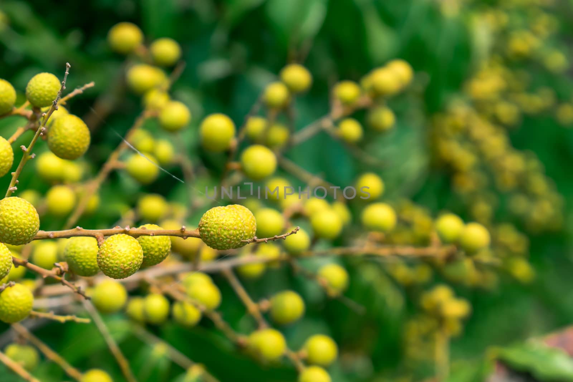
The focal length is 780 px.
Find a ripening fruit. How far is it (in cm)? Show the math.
Pixel: (120, 256)
Opposite edges: (100, 268), (139, 244)
Span in the image = √((139 − 100)² + (268 − 244)²) = 46 px
True span ≈ 1.6 cm
Distance from the camera = focal length × true span / span in the image = 780 × 1.6 / 46 = 27.1 cm
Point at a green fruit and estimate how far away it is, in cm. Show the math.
Pixel: (222, 228)
Opposite edges: (200, 220), (245, 236)
Span in the image = √((245 − 200)² + (236 − 220)²) = 48 px
True span ≈ 1.6 cm
Distance from the camera = focal length × true span / span in the image = 780 × 1.6 / 48 = 26.0 cm
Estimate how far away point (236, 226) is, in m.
0.266
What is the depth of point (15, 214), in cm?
25.9
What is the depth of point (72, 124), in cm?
30.4
